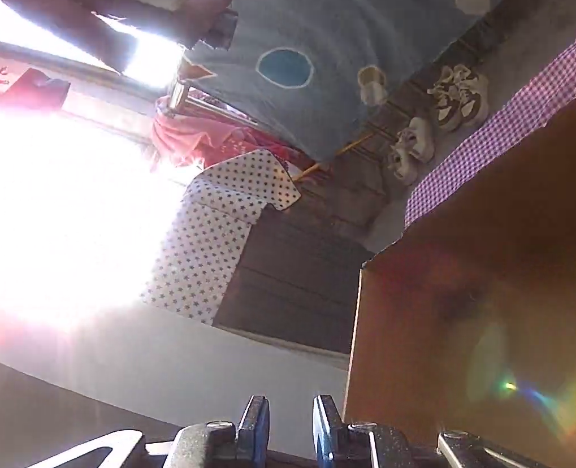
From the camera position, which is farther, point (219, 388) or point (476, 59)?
point (476, 59)

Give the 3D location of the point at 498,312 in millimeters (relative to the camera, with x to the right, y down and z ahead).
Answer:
(193, 66, 347)

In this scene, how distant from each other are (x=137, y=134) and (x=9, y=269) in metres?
1.262

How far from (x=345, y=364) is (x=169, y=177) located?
1228 millimetres

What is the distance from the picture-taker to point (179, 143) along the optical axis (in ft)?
6.058

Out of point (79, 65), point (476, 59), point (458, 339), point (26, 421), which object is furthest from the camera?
point (79, 65)

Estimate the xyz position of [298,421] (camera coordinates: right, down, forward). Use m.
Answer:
(0.027, 0.485, 1.025)

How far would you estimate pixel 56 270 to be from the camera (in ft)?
3.337

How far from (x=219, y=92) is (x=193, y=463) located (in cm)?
179.6

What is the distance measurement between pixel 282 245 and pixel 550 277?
1.064m

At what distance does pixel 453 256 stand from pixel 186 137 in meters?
1.655

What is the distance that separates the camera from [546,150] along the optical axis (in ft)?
0.792

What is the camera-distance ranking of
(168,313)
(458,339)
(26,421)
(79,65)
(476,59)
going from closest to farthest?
(458,339)
(26,421)
(168,313)
(476,59)
(79,65)

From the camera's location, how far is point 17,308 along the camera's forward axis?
2.905 feet

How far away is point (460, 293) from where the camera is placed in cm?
40.0

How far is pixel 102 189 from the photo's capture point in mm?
1797

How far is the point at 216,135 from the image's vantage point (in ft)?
6.070

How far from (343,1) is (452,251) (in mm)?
1249

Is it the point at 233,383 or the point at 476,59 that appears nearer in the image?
the point at 233,383

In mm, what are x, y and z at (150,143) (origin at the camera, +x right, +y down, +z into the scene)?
(-689, -473, 2035)

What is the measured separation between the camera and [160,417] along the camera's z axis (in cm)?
89.3

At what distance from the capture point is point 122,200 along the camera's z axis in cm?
179.5

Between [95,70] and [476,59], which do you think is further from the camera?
[95,70]
